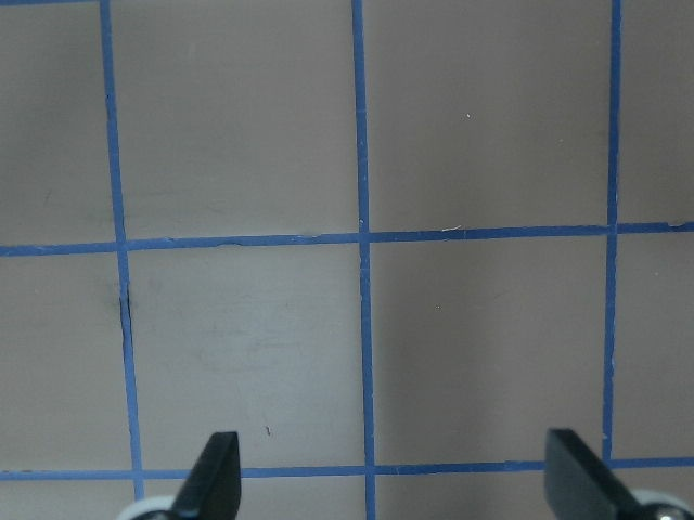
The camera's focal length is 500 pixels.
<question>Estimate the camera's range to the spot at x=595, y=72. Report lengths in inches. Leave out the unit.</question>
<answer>18.6</answer>
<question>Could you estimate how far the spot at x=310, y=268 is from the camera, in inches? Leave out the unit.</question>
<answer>19.5</answer>
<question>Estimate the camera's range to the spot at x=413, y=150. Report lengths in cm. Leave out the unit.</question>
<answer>48.2</answer>
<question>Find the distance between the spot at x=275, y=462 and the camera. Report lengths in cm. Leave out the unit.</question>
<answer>51.3</answer>
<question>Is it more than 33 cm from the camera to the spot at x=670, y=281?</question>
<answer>yes</answer>
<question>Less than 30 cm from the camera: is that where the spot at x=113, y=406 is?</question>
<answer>no</answer>
